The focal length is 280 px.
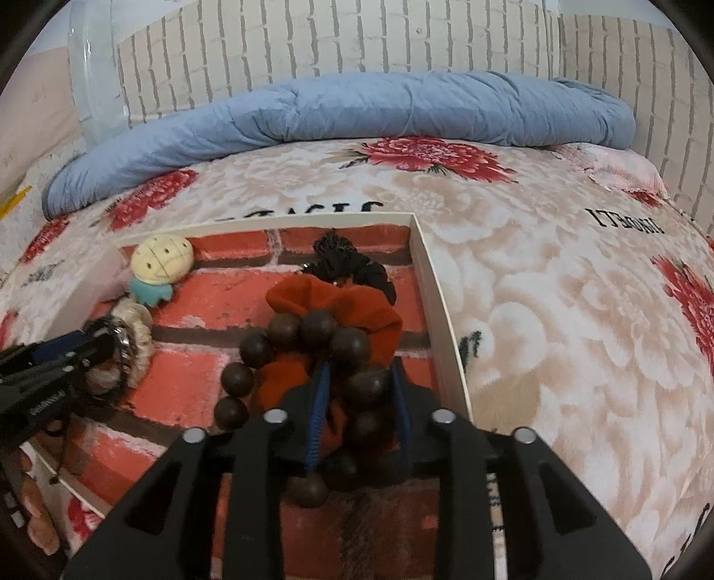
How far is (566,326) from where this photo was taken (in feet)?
0.510

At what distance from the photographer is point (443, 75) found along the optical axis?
52.2cm

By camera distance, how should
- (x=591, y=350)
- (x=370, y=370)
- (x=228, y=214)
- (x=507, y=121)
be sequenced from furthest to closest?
(x=507, y=121) → (x=228, y=214) → (x=591, y=350) → (x=370, y=370)

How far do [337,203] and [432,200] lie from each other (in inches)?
4.15

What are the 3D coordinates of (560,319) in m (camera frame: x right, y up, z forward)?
(0.148, -0.019, 0.160)

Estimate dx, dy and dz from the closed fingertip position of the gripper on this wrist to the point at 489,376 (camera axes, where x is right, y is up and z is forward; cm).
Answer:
(7.6, -1.3, 1.5)

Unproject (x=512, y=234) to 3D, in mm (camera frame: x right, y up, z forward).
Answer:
(149, 57, 231)

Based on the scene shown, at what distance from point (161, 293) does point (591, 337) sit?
13.06 inches

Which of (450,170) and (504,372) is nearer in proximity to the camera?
(504,372)

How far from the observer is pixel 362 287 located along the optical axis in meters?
0.145

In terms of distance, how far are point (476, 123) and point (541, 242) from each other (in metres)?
0.422

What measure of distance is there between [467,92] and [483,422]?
0.665 metres

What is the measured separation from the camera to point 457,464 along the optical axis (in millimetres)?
55

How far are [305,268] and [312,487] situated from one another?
0.445 feet

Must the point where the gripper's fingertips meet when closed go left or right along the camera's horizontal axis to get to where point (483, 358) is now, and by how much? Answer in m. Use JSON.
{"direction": "right", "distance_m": 0.076}

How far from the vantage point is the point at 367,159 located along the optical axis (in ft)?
1.346

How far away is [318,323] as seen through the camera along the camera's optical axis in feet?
0.418

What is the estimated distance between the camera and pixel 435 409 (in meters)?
0.082

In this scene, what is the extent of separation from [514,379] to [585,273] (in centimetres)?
14.8

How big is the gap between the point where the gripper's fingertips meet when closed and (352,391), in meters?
0.024

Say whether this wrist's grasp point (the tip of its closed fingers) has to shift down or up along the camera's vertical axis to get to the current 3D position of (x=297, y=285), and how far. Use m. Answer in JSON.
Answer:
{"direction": "up", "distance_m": 0.041}

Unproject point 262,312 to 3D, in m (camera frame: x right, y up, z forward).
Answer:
(-0.067, -0.014, 0.184)

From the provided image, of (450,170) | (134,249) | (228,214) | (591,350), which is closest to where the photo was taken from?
(591,350)

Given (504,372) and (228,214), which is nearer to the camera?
(504,372)

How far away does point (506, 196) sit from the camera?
0.297m

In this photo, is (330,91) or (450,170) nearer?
(450,170)

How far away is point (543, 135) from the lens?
1.555ft
